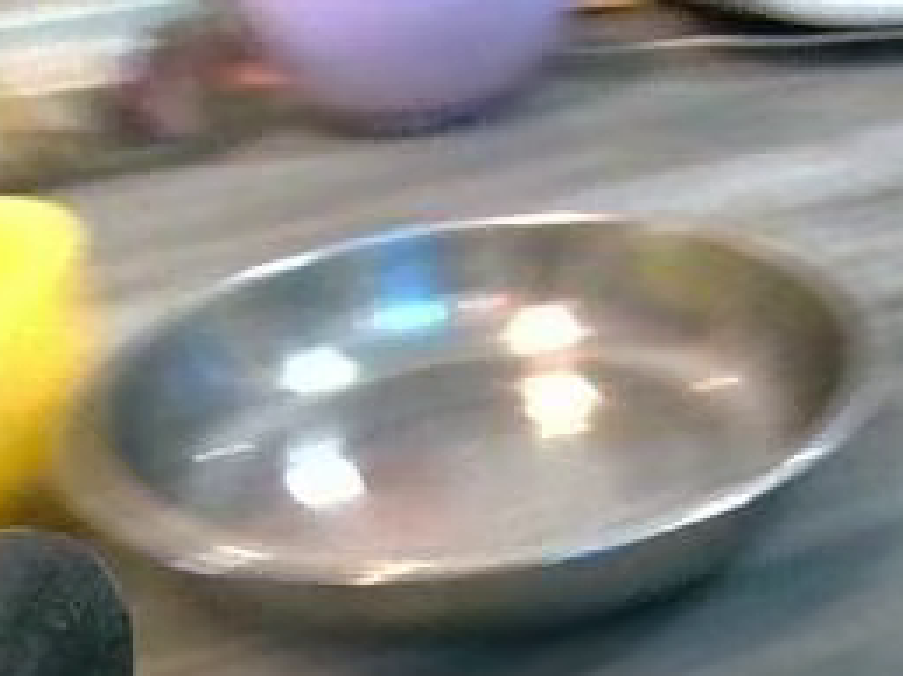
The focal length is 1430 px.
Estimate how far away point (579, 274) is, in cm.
33.6
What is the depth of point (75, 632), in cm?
8.9
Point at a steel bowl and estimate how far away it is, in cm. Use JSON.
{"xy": [470, 408], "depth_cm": 31.7}
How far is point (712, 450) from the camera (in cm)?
29.3
